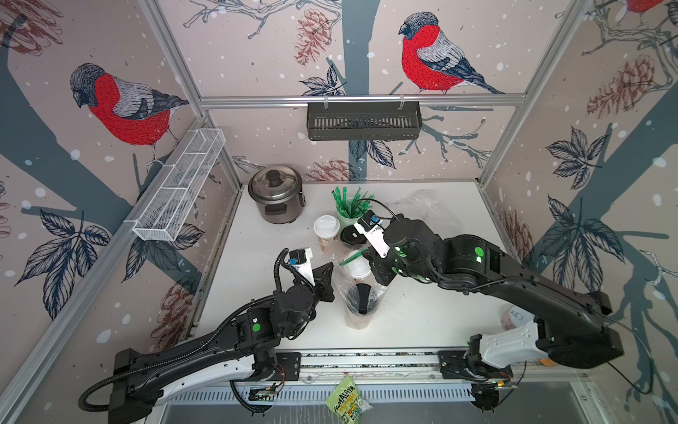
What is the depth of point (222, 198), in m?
1.194
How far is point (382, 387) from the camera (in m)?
0.721
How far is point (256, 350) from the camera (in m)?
0.507
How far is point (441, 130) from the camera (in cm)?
108.5
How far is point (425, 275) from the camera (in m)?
0.436
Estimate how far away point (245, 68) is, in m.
0.900
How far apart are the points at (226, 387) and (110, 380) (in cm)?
35.5
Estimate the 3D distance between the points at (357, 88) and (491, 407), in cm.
106.1
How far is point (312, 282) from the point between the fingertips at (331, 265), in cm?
9.9
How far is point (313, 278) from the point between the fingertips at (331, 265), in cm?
10.7
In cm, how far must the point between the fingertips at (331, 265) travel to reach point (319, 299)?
11.5
